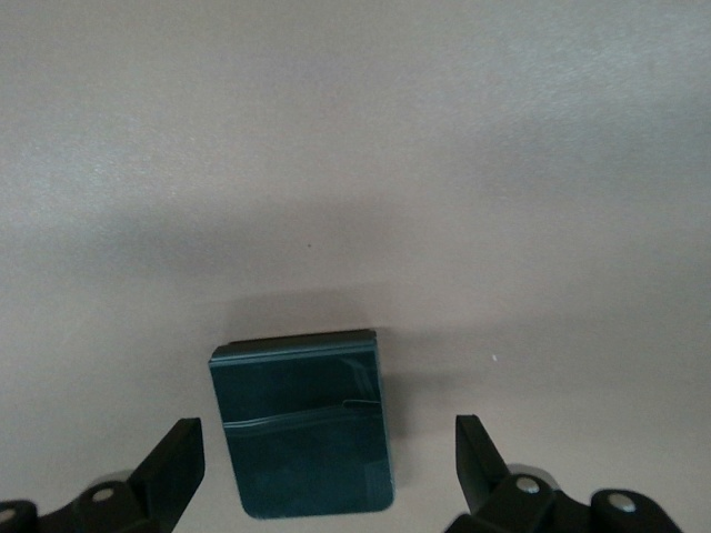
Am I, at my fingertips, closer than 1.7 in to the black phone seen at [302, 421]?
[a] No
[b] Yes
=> [b] Yes
